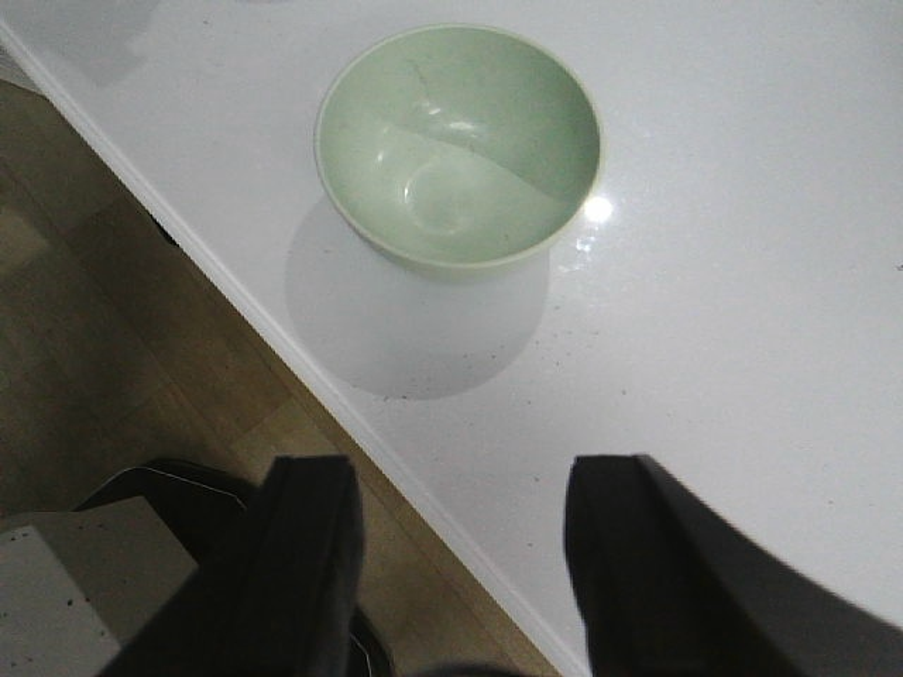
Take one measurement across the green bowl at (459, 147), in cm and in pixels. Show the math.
True size ≈ 12.8 cm
Opposite edges: (316, 147), (600, 147)
Apparent size = 600 − 316 = 284 px
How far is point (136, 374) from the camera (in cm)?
114.5
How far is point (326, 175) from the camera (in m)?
0.298
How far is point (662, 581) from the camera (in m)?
0.085
